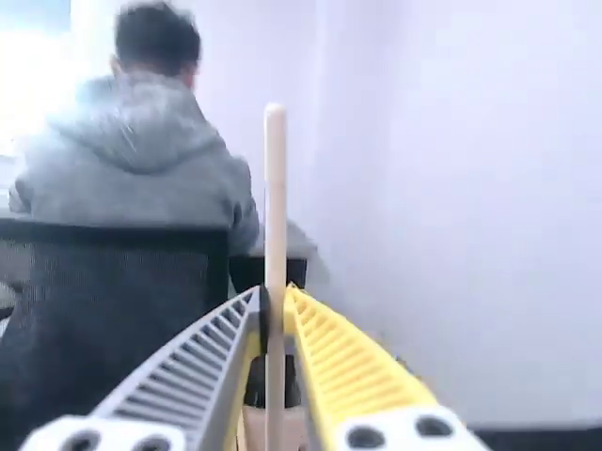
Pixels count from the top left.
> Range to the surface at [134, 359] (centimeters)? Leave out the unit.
63.1
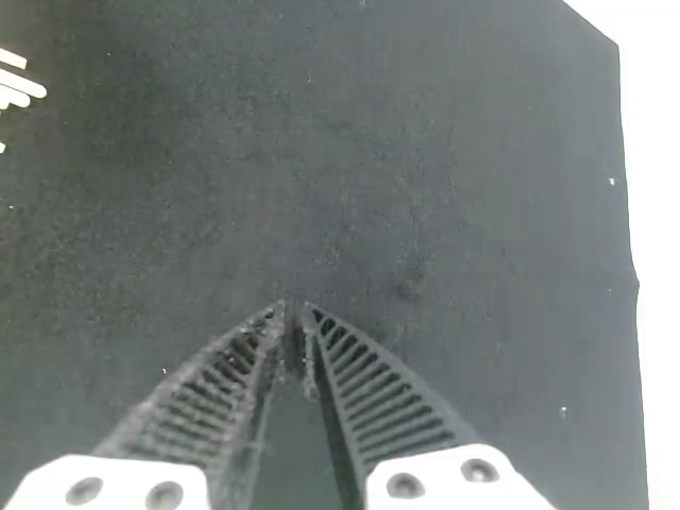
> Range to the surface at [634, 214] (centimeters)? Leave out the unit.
47.0
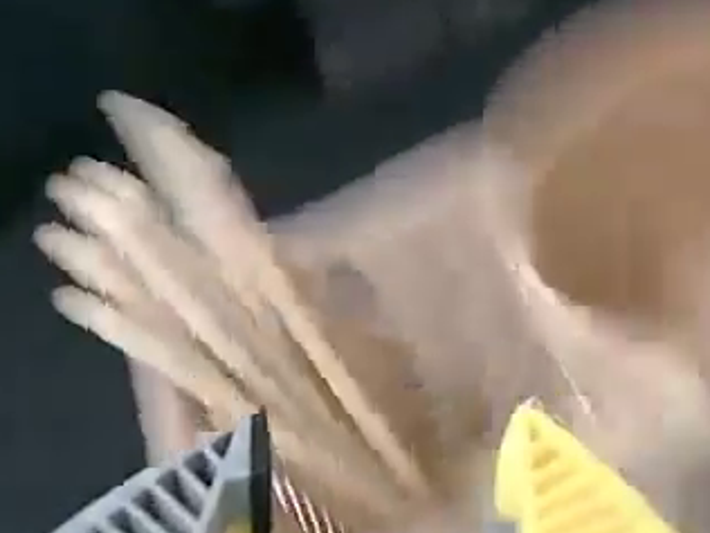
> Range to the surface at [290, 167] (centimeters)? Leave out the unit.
41.9
